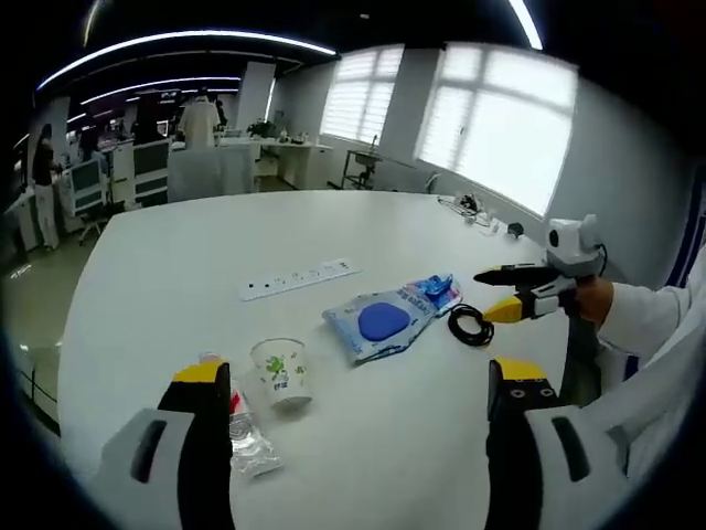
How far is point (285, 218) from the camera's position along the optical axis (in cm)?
73.4

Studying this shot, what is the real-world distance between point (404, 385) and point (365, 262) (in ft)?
1.151

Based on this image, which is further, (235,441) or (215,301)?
(215,301)

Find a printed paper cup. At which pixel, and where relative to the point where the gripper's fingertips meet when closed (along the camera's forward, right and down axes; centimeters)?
(279, 372), offset (11.6, -9.1, 7.9)

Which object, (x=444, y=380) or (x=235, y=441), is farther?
(x=444, y=380)

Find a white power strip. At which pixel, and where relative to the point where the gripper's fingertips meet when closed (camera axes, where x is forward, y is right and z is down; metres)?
[298,279], offset (0.361, -0.128, -0.014)

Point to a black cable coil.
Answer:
(471, 324)

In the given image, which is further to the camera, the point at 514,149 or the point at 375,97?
the point at 375,97

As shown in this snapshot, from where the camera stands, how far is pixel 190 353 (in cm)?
26.5

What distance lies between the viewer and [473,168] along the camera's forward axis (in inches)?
85.52

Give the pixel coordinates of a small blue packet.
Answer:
(438, 292)

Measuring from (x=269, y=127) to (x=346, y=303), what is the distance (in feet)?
11.486

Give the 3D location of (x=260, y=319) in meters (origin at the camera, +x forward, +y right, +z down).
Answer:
(0.369, -0.171, 0.099)

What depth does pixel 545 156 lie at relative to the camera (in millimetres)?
1515

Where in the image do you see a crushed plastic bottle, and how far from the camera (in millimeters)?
[245, 436], 167 millimeters

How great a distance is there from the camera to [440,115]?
7.492 feet

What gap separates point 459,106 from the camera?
2.061m

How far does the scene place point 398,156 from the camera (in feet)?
9.421

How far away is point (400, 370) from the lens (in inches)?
13.66

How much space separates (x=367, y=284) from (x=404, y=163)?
2728 mm

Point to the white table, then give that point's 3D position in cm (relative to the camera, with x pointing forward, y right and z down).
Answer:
(166,254), at (42.6, -47.7, -2.0)

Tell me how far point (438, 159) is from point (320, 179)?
181.9cm

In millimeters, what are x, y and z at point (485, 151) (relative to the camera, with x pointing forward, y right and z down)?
(2005, 1341, -1174)
